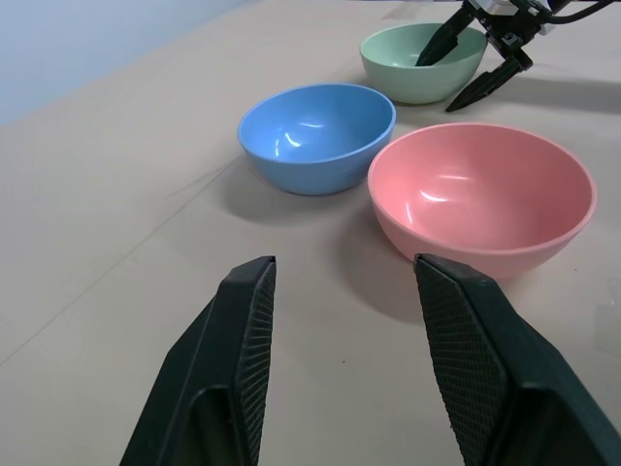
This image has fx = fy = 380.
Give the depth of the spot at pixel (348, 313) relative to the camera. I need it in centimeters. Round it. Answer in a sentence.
Relative to the camera, the spot at pixel (348, 313) sits at a depth of 23cm.
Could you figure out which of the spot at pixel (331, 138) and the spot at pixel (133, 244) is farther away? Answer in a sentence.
Of the spot at pixel (331, 138) and the spot at pixel (133, 244), the more remote from the camera is the spot at pixel (331, 138).
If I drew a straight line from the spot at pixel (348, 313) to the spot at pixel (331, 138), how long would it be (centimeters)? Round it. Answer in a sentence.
Between the spot at pixel (348, 313) and the spot at pixel (331, 138), the distance is 19cm.
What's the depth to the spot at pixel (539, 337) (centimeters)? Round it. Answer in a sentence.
The distance between the lens and the spot at pixel (539, 337) is 6cm.
